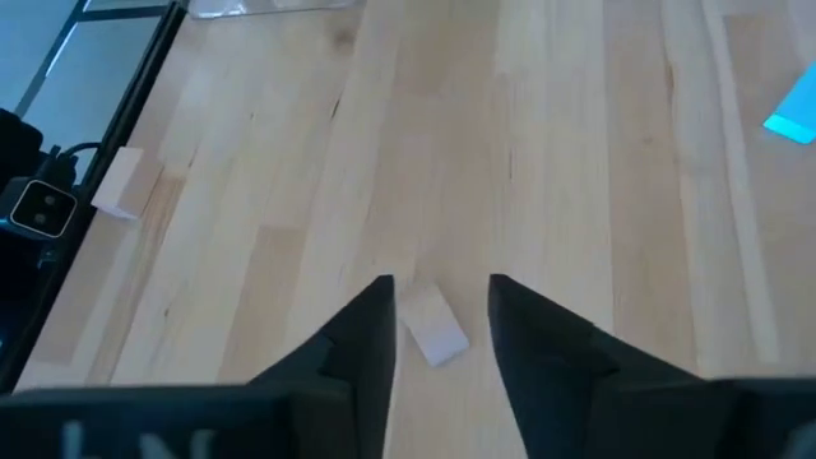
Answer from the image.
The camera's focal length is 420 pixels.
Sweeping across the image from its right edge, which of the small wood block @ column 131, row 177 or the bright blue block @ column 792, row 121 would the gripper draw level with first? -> the bright blue block
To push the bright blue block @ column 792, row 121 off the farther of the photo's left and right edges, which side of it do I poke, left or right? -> right
